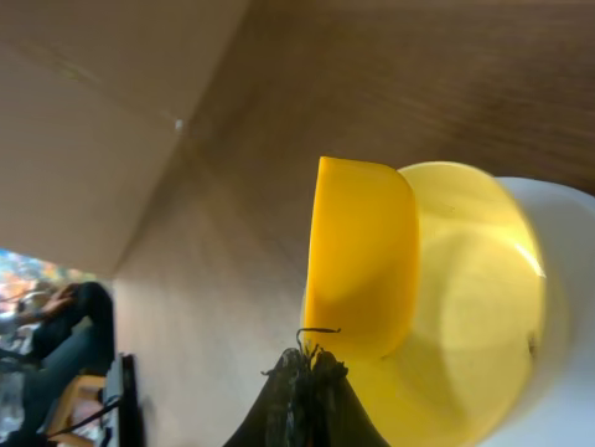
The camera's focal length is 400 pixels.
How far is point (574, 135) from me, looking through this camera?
Roughly 21.2 cm.
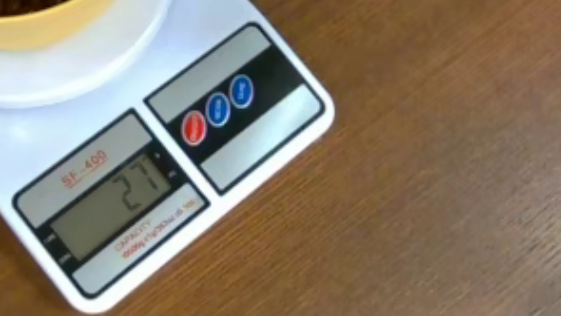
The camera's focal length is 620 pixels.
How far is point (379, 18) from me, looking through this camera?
Roughly 34.1 cm.
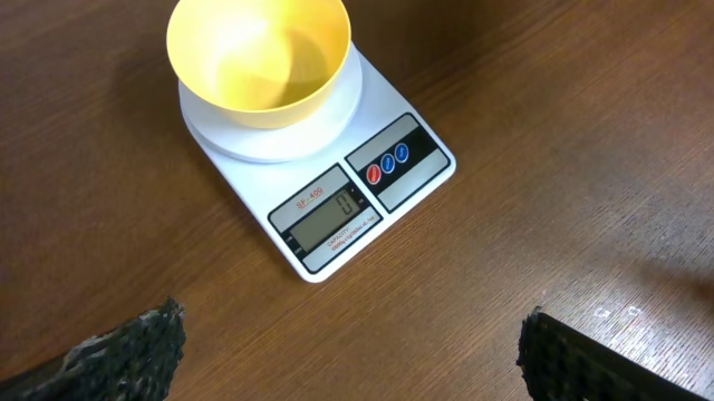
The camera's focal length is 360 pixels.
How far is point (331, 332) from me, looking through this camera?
Roughly 26.4 cm.
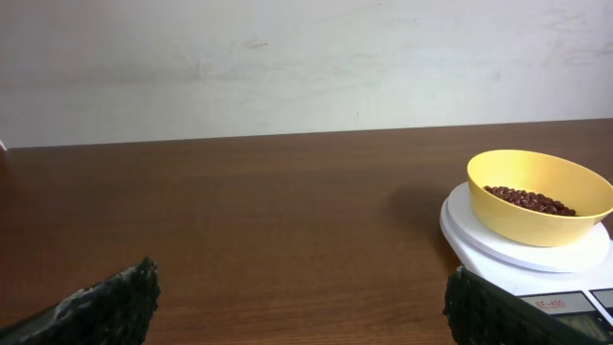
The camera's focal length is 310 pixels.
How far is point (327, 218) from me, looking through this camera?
Roughly 39.1 cm.
